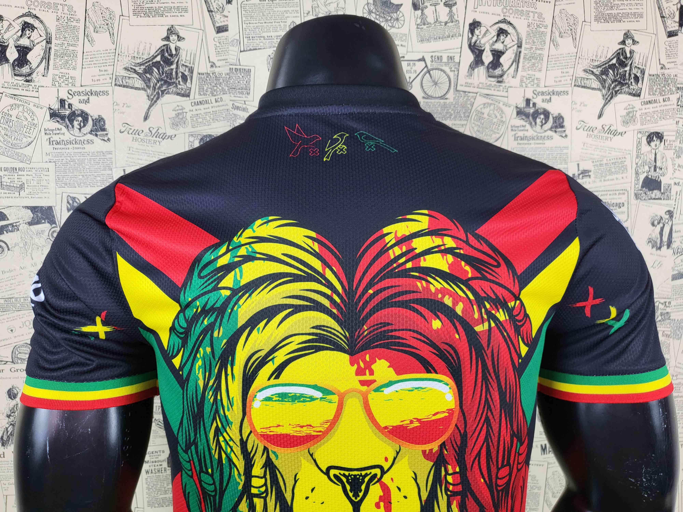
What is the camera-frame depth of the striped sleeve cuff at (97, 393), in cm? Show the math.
Opposite edges: (21, 395), (158, 389)
Actual span across the line of sight ~ 12.7 cm
Span in pixels = sqrt((158 - 21)**2 + (395 - 389)**2) = 137 px
Focal length ~ 510 px
Distance from the camera = focal length * actual span / span in pixels = 510 * 12.7 / 137 = 47.3 cm
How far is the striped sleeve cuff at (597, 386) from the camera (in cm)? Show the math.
Opposite edges: (537, 386), (672, 384)
Actual span across the line of sight ~ 12.4 cm
Span in pixels = sqrt((672 - 537)**2 + (386 - 384)**2) = 135 px
Distance from the camera = focal length * actual span / span in pixels = 510 * 12.4 / 135 = 46.8 cm
